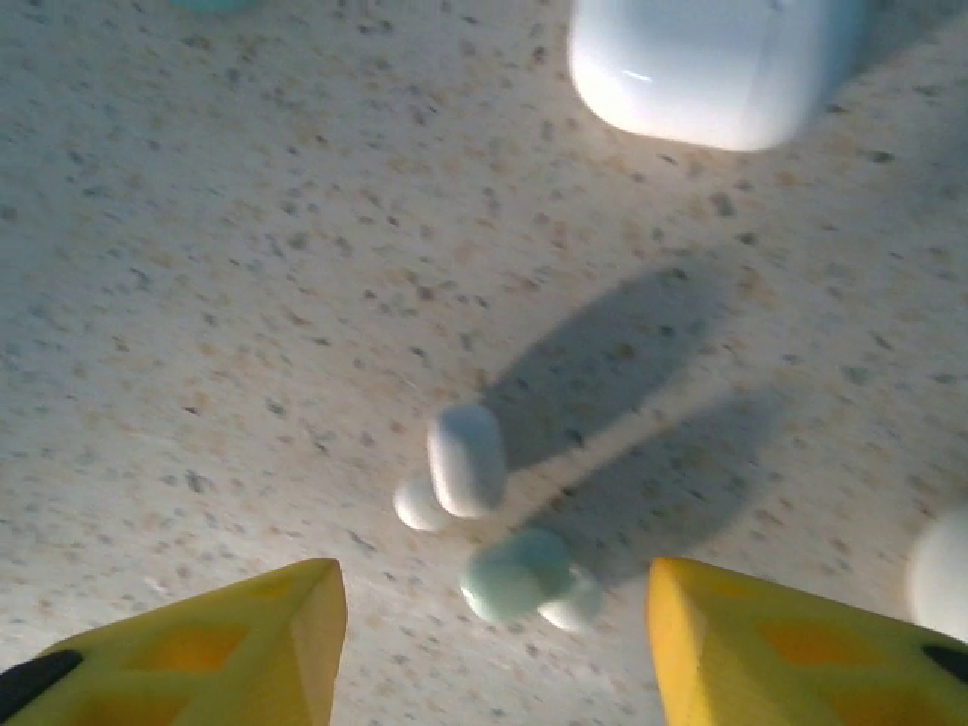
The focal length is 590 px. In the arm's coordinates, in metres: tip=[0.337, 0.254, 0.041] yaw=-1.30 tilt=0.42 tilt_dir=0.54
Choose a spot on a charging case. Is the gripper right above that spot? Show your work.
Charging case: pixel (723, 74)
Where the gripper would land: (509, 535)
Gap right in the picture ≈ 0.036 m
Gap up in the picture ≈ 0.079 m
Picture right, in the arm's axes = (cos(yaw), sin(yaw)) = (cos(-1.30), sin(-1.30)) = (0.267, -0.964)
Picture up, in the arm's axes = (-sin(yaw), cos(yaw)) = (0.964, 0.267)
Move = gap right × picture right + gap up × picture up = 0.036 × (0.267, -0.964) + 0.079 × (0.964, 0.267) = (0.086, -0.014) m
Goal = tip + move = (0.337, 0.254) + (0.086, -0.014) = (0.423, 0.240) m
Length of the move = √(0.086² + (-0.014)²) = 0.087 m
Lined up (within 0.02 m)? 0.087 ≥ 0.02, so no
